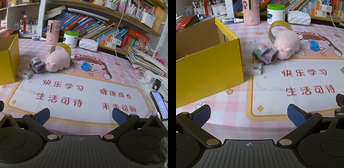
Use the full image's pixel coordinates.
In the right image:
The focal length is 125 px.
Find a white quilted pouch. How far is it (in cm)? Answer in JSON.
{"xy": [299, 18], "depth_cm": 55.0}
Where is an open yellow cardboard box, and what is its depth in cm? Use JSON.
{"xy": [191, 70], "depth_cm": 22.1}
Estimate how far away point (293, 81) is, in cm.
29.9
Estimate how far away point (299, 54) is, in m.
0.38
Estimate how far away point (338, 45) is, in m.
0.42
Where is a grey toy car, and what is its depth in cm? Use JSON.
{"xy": [264, 53], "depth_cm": 33.4}
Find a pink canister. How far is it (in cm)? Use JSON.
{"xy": [250, 8], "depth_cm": 53.3}
